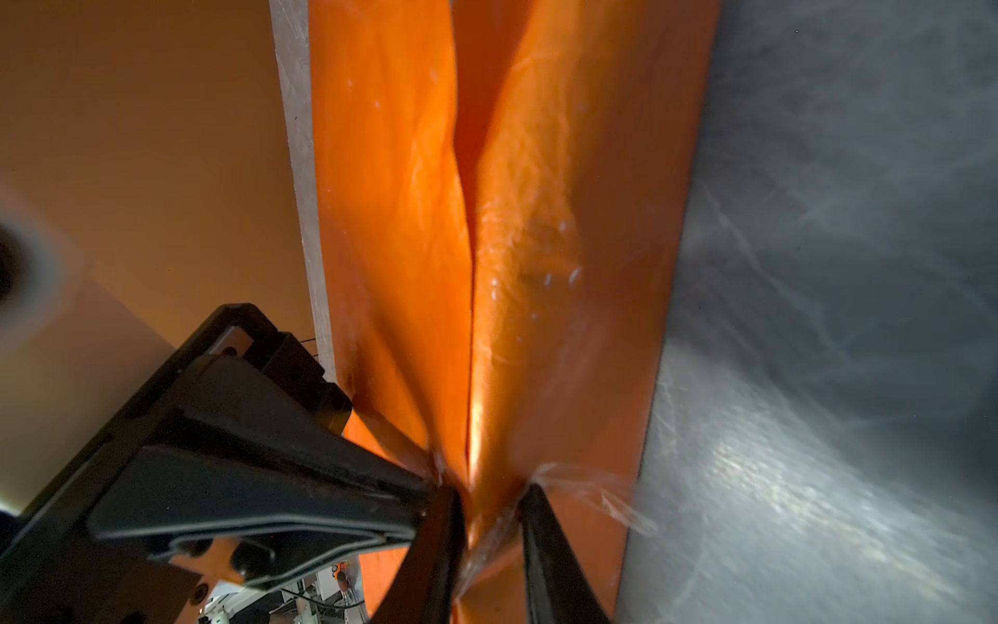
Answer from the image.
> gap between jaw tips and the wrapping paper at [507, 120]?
3.4 inches.
